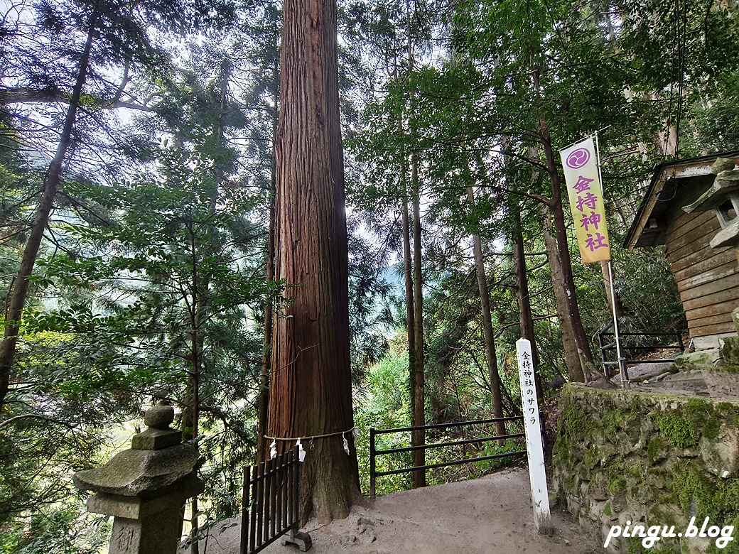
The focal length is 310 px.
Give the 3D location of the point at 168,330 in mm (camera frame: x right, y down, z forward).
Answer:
(-1448, 386, 2242)

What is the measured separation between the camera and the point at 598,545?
2.86 metres

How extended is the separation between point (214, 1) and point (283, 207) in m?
5.66

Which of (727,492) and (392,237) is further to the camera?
(392,237)

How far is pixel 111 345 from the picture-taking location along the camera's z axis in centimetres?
210

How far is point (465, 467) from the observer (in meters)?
8.16

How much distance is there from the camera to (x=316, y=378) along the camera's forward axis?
3.37m

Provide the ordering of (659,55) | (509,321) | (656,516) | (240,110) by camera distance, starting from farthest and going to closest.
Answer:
(509,321), (240,110), (659,55), (656,516)

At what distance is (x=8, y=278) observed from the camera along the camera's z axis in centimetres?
681

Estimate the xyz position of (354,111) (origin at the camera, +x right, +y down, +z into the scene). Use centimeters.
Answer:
(-39, -440, 827)

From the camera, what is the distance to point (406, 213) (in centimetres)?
791

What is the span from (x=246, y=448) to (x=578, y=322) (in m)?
5.82

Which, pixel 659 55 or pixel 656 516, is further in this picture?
pixel 659 55

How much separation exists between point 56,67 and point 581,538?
941 centimetres

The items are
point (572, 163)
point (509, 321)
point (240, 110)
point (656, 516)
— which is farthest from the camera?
point (509, 321)

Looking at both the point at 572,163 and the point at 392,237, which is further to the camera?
the point at 392,237

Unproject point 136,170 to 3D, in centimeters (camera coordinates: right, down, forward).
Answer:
(-424, -193, 567)

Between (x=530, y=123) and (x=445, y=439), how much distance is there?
29.8 feet

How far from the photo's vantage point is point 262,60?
23.9 feet

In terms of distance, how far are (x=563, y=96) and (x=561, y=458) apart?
16.4 feet

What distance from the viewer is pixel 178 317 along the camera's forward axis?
320 centimetres

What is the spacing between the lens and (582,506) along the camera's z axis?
3.22 metres

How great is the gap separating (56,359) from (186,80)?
24.8ft
